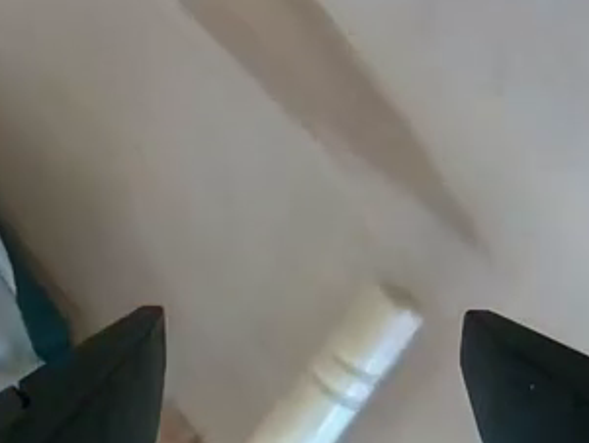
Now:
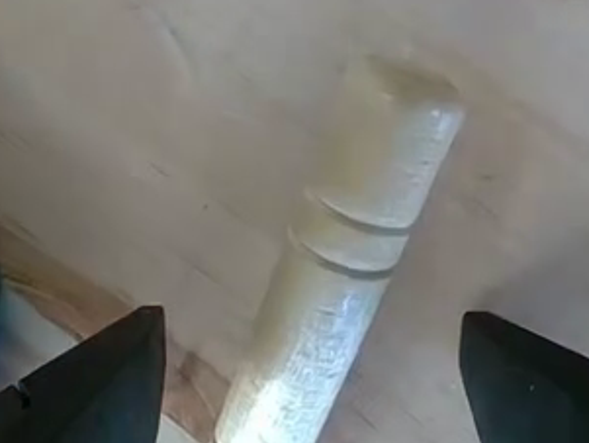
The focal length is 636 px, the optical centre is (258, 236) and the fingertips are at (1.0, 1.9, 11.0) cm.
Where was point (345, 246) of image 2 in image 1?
[335, 377]
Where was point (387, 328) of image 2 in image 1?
out of view
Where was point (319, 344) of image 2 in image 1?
[306, 440]
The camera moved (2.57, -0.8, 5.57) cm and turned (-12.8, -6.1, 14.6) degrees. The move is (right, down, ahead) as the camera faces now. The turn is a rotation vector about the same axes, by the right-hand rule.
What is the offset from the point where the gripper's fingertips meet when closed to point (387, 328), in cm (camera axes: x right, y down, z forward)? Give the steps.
Match in image 1: out of view, so can't triangulate
Depth: about 11.5 cm
Right of the camera = (x - centre x) * depth / focal length = (387 - 258) * 11.5 / 636 = 2.3 cm
Down from the camera = (y - centre y) * depth / focal length = (328 - 236) * 11.5 / 636 = 1.7 cm
Offset = (right, down, depth) - fingertips = (2.3, 1.7, 11.5) - (1.0, 1.9, 11.0) = (1.3, -0.2, 0.5) cm
Between the fingers? maybe
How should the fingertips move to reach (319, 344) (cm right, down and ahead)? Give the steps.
Match in image 1: (306, 440)
Lens distortion: small
Corrected for the turn = (306, 440) rotated by (12.8, 6.1, -14.6) degrees = (402, 269)
Parallax in x = 402 - 319 = 83 px
Pixels from centre = 402 - 258 = 144 px
Depth = (focal length * move right - pixels from centre * move ahead) / parallax = (636 * 2.57 - 144 * 5.57) / 83 = (1634.52 - 802.08) / 83 = 832.44 / 83 = 10.0 cm
Right of the camera = (x - centre x) * depth / focal length = (319 - 258) * 10.0 / 636 = 1.0 cm
Down from the camera = (y - centre y) * depth / focal length = (344 - 236) * 10.0 / 636 = 1.7 cm
Offset = (right, down, depth) - fingertips = (1.0, 1.7, 10.0) - (1.0, 1.9, 11.0) = (0.0, -0.2, -1.0) cm
Between the fingers? yes
